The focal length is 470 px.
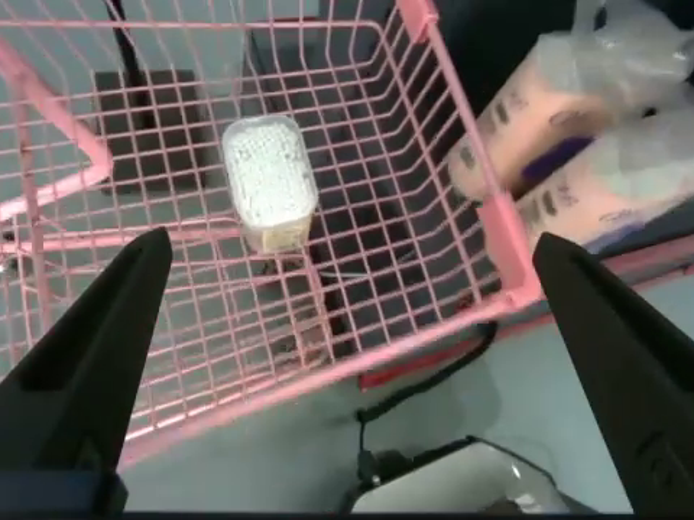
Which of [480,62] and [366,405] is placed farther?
[366,405]

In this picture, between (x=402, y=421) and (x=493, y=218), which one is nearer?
(x=493, y=218)

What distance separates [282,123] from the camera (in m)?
0.361

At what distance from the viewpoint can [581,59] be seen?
40.9 centimetres

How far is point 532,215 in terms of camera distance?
1.544ft

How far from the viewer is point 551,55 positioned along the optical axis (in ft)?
1.353

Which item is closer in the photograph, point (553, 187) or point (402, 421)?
point (553, 187)

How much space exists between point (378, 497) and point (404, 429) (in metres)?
0.160

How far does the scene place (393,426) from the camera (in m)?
0.867

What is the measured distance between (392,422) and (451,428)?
117 mm

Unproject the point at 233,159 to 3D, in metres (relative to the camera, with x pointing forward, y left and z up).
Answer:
(0.349, 0.083, 0.073)

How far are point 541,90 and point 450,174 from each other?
15.2 centimetres

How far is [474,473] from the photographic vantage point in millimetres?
779

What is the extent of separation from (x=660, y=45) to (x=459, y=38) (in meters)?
0.202

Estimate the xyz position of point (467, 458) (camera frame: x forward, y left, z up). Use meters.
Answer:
(0.785, -0.197, -0.324)

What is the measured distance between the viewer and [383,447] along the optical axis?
2.791 ft

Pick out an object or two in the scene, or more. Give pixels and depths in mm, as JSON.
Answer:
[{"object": "pack", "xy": [266, 182], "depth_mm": 344}]

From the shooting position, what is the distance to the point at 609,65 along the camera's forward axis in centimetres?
41.5
